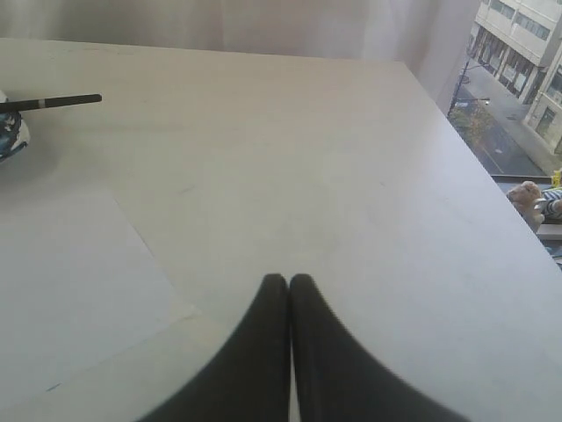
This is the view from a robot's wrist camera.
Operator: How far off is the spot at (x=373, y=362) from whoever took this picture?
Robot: ~7.4 centimeters
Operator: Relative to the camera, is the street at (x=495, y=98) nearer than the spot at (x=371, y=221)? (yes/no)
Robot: no
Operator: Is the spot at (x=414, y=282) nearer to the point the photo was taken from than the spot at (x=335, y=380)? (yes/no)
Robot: no
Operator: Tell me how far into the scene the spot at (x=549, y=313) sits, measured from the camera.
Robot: ~31.4 centimeters
